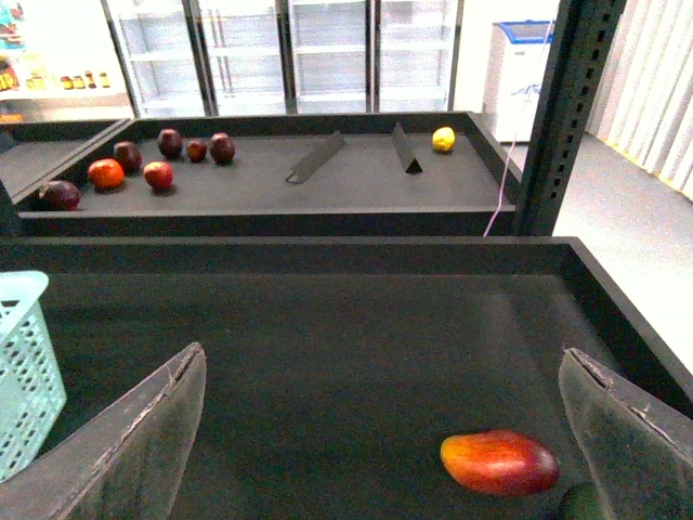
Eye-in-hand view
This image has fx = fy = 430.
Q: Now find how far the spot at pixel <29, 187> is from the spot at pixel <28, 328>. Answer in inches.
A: about 30.5 in
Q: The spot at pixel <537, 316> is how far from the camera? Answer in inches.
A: about 29.0 in
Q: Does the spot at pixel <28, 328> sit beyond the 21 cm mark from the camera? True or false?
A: true
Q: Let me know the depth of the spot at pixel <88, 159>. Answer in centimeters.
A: about 126.8 cm
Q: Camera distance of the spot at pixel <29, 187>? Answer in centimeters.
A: about 106.4 cm
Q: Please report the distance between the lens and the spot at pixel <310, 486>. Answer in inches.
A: about 19.2 in
